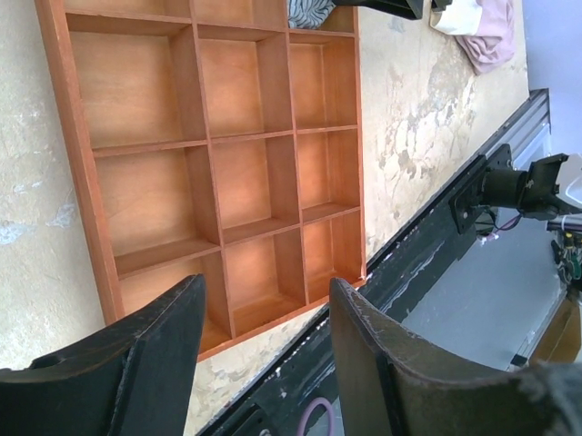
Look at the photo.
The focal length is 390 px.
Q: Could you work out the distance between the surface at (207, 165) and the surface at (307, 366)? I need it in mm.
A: 284
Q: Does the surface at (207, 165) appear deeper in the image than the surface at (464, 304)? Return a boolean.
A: False
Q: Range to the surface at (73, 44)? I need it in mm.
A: 267
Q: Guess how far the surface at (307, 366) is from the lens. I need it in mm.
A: 465
